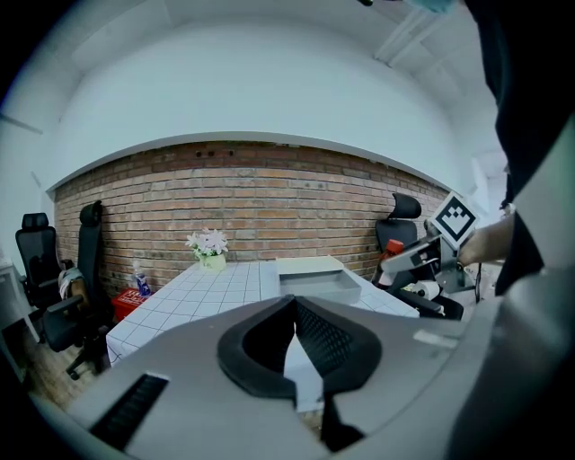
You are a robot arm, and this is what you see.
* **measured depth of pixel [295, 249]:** 32 inches
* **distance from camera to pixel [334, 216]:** 33 inches
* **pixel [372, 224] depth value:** 36 inches
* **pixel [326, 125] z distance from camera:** 25 inches
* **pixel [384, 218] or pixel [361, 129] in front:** Pixel [361, 129]
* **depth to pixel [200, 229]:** 27 inches
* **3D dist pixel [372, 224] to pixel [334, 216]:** 13 inches
